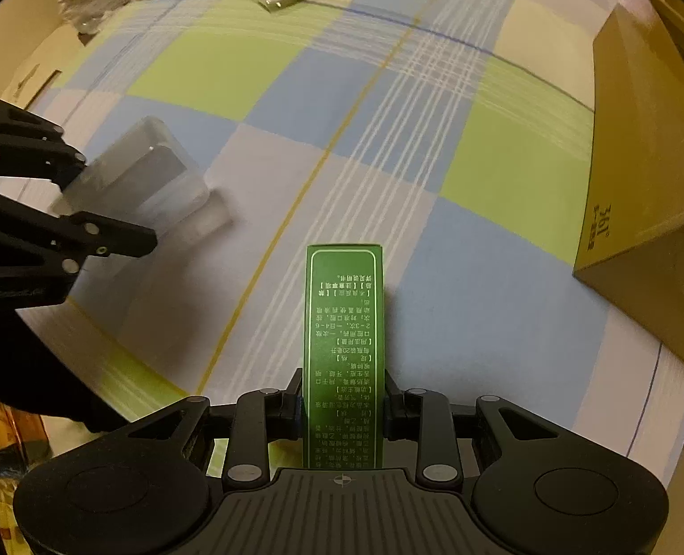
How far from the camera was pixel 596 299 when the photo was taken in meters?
0.178

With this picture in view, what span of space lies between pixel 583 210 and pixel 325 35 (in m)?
0.251

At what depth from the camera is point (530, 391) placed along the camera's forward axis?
168 mm

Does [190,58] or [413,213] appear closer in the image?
[413,213]

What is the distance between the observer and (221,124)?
21.3 cm

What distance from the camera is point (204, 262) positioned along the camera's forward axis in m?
0.189

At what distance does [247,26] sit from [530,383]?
0.371 meters

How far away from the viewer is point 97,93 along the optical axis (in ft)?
0.765

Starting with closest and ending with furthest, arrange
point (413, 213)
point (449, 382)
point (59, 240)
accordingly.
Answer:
point (59, 240), point (449, 382), point (413, 213)

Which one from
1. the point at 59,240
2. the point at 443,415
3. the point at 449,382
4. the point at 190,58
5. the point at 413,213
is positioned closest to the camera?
the point at 443,415

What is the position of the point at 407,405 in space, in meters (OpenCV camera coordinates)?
(0.021, 0.040, 0.098)

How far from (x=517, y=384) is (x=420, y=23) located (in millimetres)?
308

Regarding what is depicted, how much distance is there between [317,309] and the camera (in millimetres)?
121

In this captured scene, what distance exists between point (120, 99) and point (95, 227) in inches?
7.90

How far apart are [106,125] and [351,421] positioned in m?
0.309

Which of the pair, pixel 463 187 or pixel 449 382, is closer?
pixel 449 382

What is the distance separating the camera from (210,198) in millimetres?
200

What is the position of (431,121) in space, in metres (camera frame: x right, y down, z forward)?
(0.062, -0.110, 0.210)

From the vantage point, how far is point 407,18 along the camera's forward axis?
0.780 ft

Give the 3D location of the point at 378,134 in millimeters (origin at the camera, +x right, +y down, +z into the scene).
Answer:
(24, -96, 207)

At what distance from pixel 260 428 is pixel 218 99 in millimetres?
240

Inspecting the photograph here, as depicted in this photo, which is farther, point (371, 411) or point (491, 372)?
point (491, 372)

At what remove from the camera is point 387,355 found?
176 millimetres
